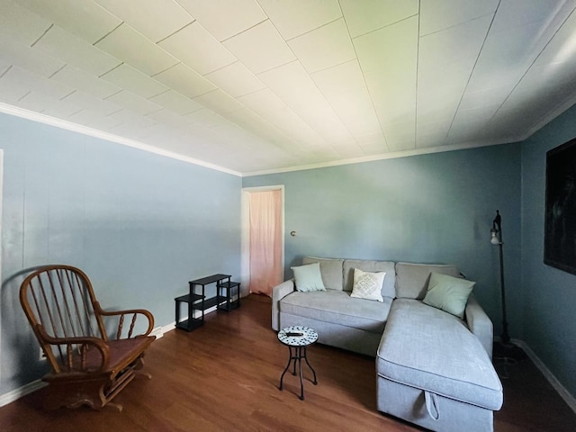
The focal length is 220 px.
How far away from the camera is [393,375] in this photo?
1.58 meters

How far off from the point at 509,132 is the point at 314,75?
2.53m

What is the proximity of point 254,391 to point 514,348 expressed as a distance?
289 centimetres

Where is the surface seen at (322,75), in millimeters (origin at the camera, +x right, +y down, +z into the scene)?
(233, -946, 1465)

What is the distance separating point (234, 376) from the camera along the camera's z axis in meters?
2.07

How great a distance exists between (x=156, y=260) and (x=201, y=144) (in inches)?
64.2

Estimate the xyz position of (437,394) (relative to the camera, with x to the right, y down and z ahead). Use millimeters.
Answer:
(1013, 1208, 1475)

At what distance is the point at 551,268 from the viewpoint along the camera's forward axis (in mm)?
2010

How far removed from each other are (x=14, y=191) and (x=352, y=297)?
11.5 ft

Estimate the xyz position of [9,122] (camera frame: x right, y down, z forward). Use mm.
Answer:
(-2336, -781, 1828)

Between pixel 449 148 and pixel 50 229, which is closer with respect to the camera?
pixel 50 229

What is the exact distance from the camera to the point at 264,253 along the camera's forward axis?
180 inches

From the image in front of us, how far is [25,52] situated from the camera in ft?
4.08

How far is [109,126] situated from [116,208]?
0.88m

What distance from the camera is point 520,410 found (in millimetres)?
1682

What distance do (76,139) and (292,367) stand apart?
125 inches

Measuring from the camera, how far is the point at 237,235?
431 centimetres

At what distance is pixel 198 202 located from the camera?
3.50 metres

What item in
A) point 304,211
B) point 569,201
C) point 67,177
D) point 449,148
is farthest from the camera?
point 304,211

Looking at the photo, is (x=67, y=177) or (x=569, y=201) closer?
(x=569, y=201)

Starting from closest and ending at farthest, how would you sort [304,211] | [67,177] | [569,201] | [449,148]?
1. [569,201]
2. [67,177]
3. [449,148]
4. [304,211]

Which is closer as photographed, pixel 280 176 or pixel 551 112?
pixel 551 112

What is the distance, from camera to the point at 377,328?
2.32 meters
